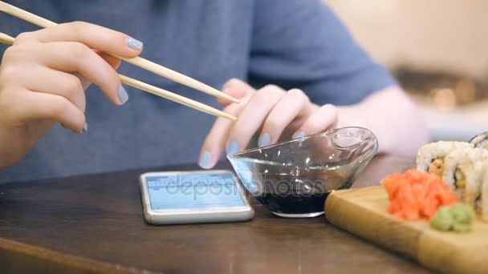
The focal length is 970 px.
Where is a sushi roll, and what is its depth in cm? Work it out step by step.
Position in the image: (437, 155)
Endpoints: (416, 166), (468, 143)
Span in pixels = √((468 - 416)² + (166 - 143)²) = 57 px
Actual span ≈ 4.7 cm
Depth = focal length × actual span / span in pixels = 970 × 4.7 / 57 = 80.0 cm
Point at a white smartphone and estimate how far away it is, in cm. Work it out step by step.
Position in the image: (193, 197)
Endpoints: (140, 195), (247, 200)
Span in pixels = √((247 - 140)² + (200 - 195)²) = 107 px
Actual span ≈ 9.0 cm
Depth = focal length × actual span / span in pixels = 970 × 9.0 / 107 = 81.6 cm
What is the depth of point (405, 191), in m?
0.728
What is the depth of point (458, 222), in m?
0.690
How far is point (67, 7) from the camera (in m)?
1.162
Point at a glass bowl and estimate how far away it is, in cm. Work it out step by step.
Position in the image: (304, 169)
Endpoints: (245, 187), (376, 147)
Span in pixels = √((376 - 245)² + (187 - 147)²) = 137 px
Actual span ≈ 11.3 cm
Depth = focal length × actual span / span in pixels = 970 × 11.3 / 137 = 80.0 cm
